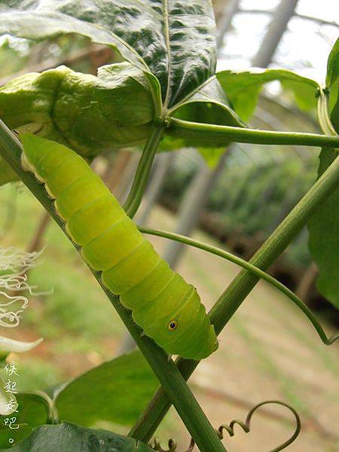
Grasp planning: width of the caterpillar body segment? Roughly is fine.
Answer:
1 cm
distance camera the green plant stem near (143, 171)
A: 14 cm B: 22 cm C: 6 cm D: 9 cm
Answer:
A: 14 cm
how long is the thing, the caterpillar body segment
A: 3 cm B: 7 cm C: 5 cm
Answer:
C: 5 cm
